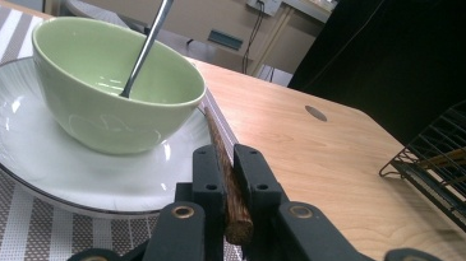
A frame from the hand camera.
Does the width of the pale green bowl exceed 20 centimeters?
no
